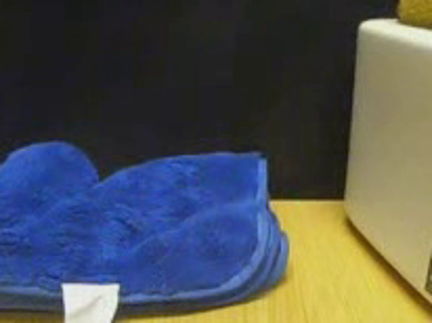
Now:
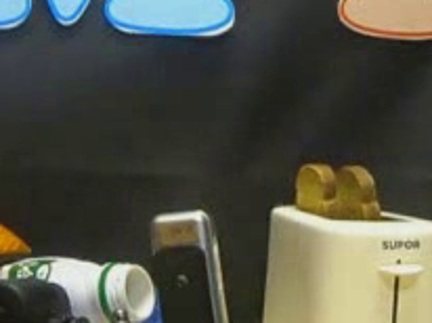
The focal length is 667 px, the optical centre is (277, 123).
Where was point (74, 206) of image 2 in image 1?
[46, 35]
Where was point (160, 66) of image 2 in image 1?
out of view
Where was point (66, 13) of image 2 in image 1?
out of view
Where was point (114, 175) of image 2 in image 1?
out of view
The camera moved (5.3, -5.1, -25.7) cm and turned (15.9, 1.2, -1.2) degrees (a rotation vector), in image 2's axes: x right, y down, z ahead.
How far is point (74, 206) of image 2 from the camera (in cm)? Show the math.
Match in image 1: (46, 35)
Lens distortion: too large to triangulate
Depth by eye ≈ 73.8 cm
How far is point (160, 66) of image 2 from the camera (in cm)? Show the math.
Match in image 1: out of view, so can't triangulate
Depth by eye ≈ 76.3 cm
